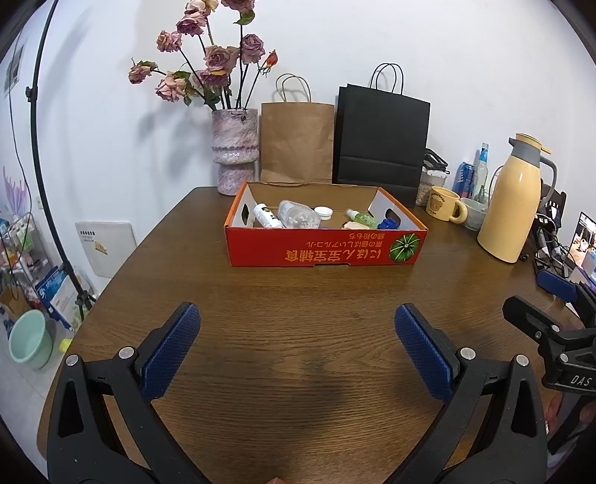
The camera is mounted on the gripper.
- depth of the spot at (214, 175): 68.0 centimeters
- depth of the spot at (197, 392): 17.3 centimeters
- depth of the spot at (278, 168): 62.3 centimeters
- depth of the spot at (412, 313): 9.3 centimeters
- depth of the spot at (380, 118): 51.1 centimeters
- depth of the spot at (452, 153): 65.2 centimeters
